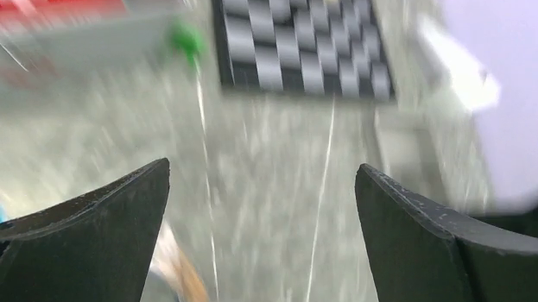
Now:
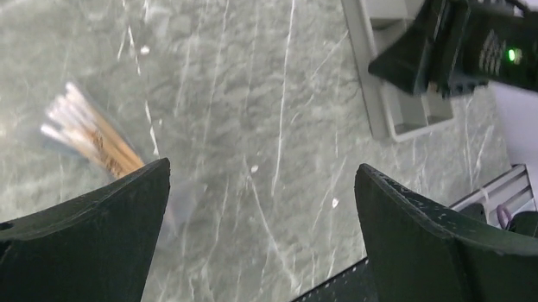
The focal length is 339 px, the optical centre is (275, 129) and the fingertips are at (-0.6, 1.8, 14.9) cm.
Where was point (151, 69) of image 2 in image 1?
[219, 214]
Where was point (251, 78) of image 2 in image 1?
[291, 223]
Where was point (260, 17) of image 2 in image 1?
[302, 174]
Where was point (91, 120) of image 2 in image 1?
[175, 254]
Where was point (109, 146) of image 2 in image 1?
[185, 274]
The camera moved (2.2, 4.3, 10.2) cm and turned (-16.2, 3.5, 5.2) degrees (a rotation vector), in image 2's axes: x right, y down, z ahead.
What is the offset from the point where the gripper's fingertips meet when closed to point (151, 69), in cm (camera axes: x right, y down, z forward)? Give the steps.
Match in image 1: (219, 214)
Lens distortion: small
Without the rotation = (219, 214) rotated by (16.2, -3.5, -5.2) degrees = (203, 122)
Parallax in y = 122 - 69 = 53 px
Pixels from centre = 122 - 129 = -7 px
Depth = (focal length * move down - pixels from centre * move ahead) / parallax = (339 * 4.3 - (-7) * 10.2) / 53 = (1457.7 - (-71.4)) / 53 = 1529.1 / 53 = 28.9 cm
Right of the camera = (x - centre x) * depth / focal length = (151 - 275) * 28.9 / 339 = -10.6 cm
Down from the camera = (y - centre y) * depth / focal length = (69 - 129) * 28.9 / 339 = -5.1 cm
Offset = (right, down, depth) - fingertips = (-10.6, -5.1, 28.9) - (-0.6, 1.8, 14.9) = (-10.0, -6.9, 14.0) cm
Would the fingertips close on that exact spot? no
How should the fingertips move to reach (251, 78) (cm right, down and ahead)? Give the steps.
Match in image 1: (291, 223)
Lens distortion: small
Without the rotation = (291, 223) rotated by (16.2, -3.5, -5.2) degrees = (274, 124)
Parallax in y = 124 - 78 = 46 px
Pixels from centre = 124 - 129 = -5 px
Depth = (focal length * move down - pixels from centre * move ahead) / parallax = (339 * 4.3 - (-5) * 10.2) / 46 = (1457.7 - (-51)) / 46 = 1508.7 / 46 = 32.8 cm
Right of the camera = (x - centre x) * depth / focal length = (251 - 275) * 32.8 / 339 = -2.3 cm
Down from the camera = (y - centre y) * depth / focal length = (78 - 129) * 32.8 / 339 = -4.9 cm
Offset = (right, down, depth) - fingertips = (-2.3, -4.9, 32.8) - (-0.6, 1.8, 14.9) = (-1.7, -6.7, 17.9) cm
Would the fingertips close on that exact spot? no
